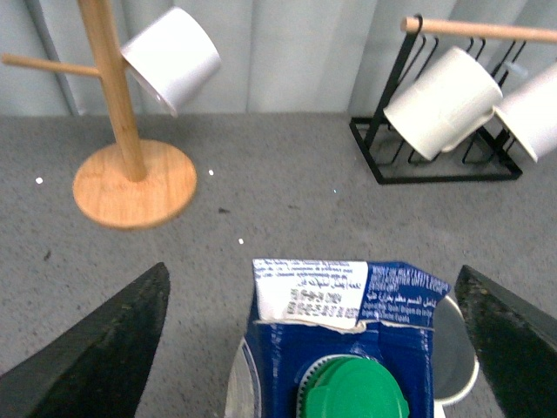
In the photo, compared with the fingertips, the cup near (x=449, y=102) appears higher.
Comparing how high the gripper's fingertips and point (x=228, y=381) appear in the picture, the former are higher.
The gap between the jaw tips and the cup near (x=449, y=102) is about 34 cm.
